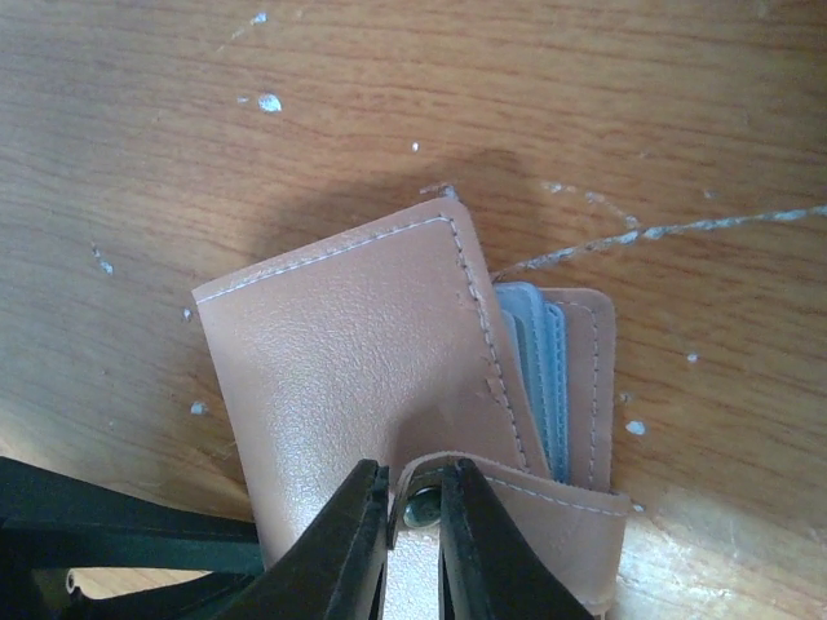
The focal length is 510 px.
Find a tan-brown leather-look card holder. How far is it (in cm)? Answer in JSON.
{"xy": [359, 345], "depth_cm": 10.0}
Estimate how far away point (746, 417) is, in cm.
8.9
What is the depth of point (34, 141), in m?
0.148
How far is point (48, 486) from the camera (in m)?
0.115
